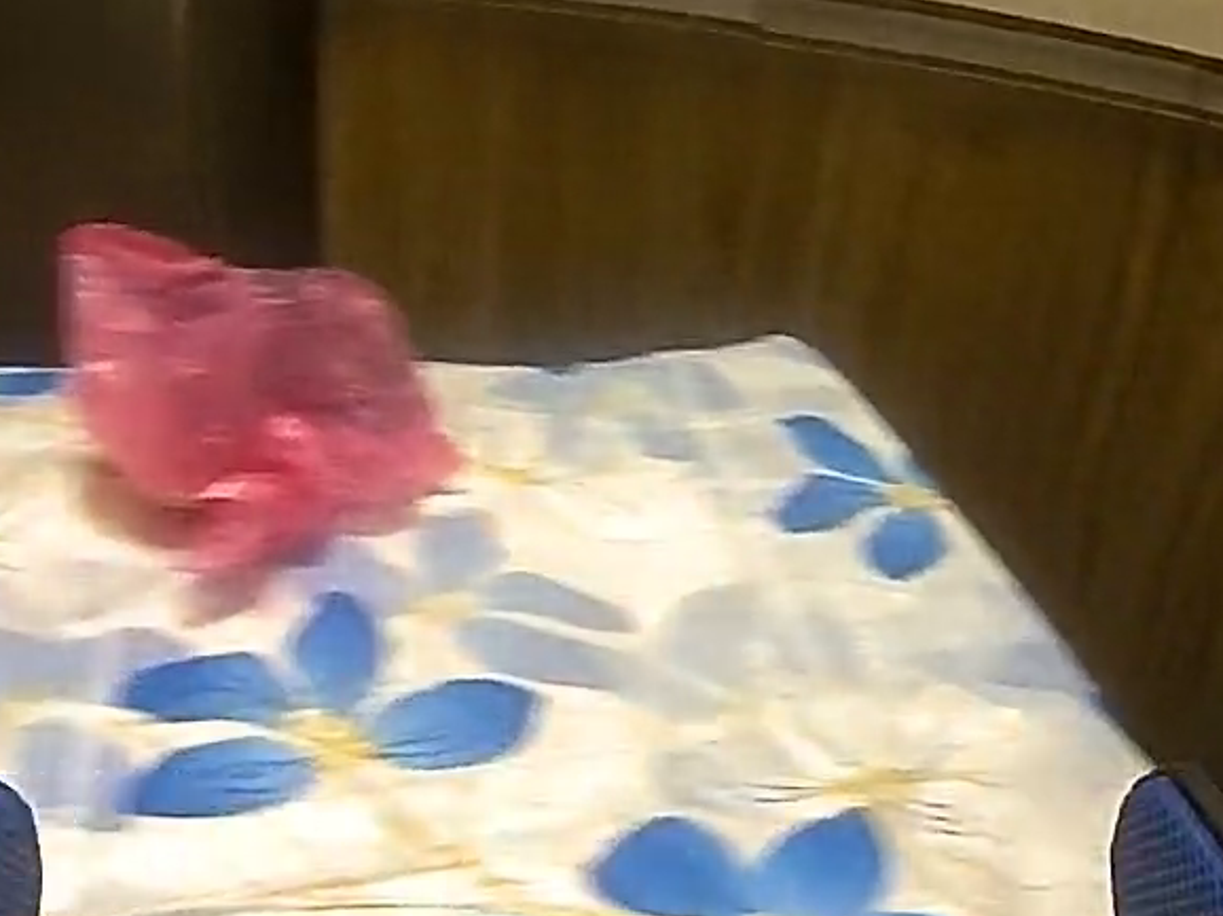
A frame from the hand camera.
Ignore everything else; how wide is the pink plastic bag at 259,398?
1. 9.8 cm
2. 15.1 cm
1
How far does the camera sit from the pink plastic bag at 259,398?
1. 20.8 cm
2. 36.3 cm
2
